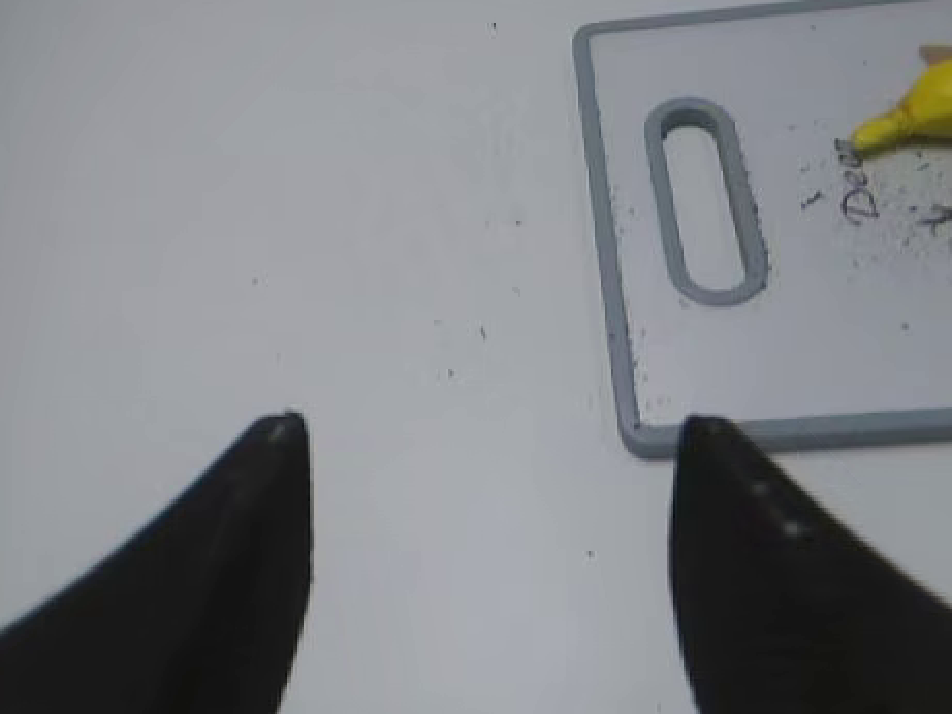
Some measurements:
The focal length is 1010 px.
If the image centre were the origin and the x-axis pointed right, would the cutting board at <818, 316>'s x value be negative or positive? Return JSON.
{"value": "positive"}
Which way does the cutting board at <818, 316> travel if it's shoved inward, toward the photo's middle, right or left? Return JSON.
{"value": "left"}
